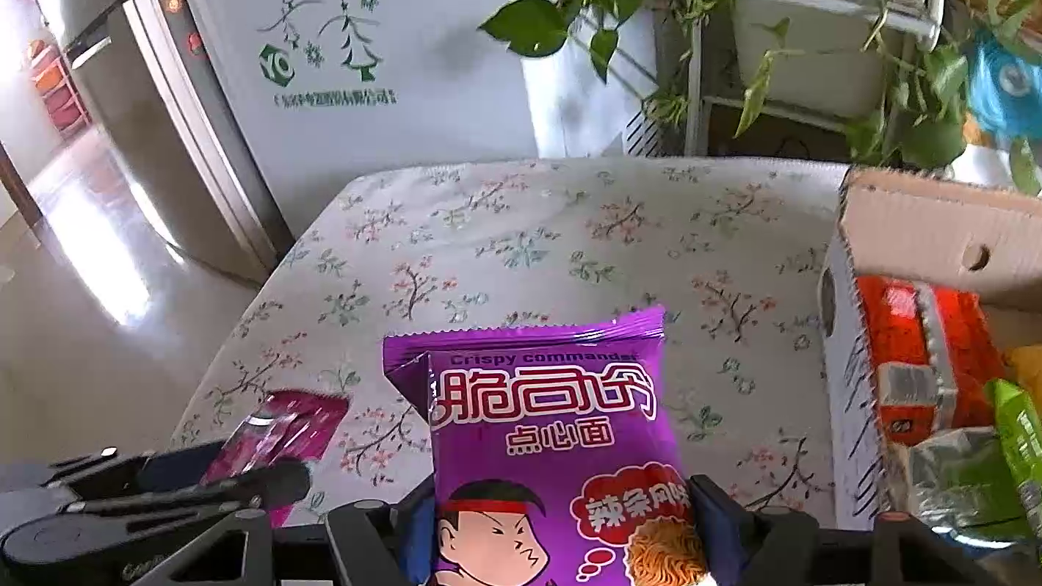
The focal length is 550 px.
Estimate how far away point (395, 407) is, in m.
0.28
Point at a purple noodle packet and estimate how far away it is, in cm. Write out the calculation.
Position in the image: (565, 514)
Endpoints: (436, 506), (681, 466)
Span in the image = √((681 − 436)² + (506 − 466)²) = 248 px
Real span ≈ 5.5 cm
Depth = focal length × real span / span in the image = 550 × 5.5 / 248 = 12.2 cm
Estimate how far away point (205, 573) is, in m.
0.07
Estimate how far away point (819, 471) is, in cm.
23.3
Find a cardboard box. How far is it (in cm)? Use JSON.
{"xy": [1034, 258], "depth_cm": 23.5}
